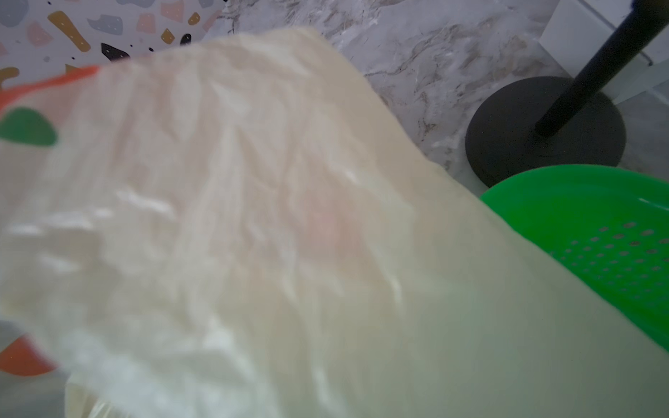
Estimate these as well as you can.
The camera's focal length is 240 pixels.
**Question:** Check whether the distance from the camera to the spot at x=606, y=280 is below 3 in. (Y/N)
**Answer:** N

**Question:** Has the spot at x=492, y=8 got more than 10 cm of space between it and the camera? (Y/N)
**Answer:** Y

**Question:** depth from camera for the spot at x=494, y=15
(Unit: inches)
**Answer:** 10.8 in

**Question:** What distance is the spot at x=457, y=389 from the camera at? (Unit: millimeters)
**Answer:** 111 mm

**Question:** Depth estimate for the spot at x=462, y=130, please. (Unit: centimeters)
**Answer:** 25.3 cm

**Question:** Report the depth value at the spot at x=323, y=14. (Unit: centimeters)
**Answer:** 35.2 cm

